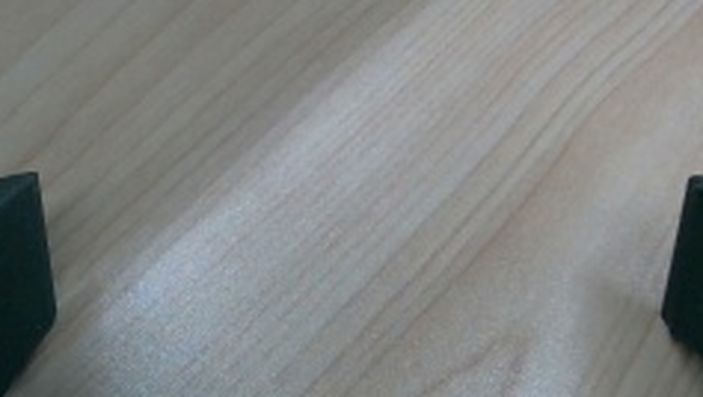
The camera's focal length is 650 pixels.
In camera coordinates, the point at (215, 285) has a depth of 13 centimetres.
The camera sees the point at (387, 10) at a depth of 17 centimetres.
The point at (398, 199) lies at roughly 14 centimetres from the camera.
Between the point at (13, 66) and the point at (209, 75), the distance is 5 centimetres.
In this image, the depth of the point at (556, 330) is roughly 13 centimetres.
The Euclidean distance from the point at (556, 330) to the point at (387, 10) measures 9 centimetres.
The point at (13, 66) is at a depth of 15 centimetres.
